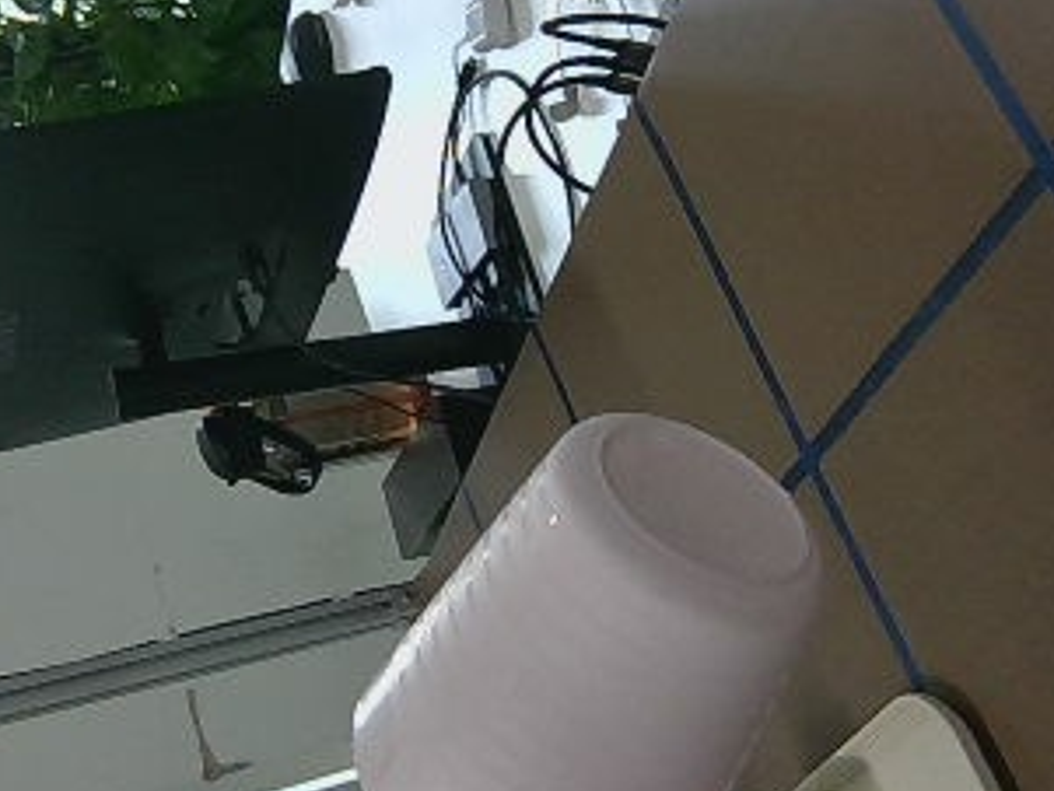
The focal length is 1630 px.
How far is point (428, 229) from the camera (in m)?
1.509
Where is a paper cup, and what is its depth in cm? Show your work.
Position in the image: (576, 701)
Edges: (445, 588), (747, 750)
Apparent size = √((747 − 445)² + (750 − 588)²) = 343 px
Actual size ≈ 6.7 cm
Distance = focal length × actual size ÷ apparent size = 1630 × 6.7 ÷ 343 = 31.8 cm
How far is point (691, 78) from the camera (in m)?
0.870
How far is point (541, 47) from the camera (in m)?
1.216
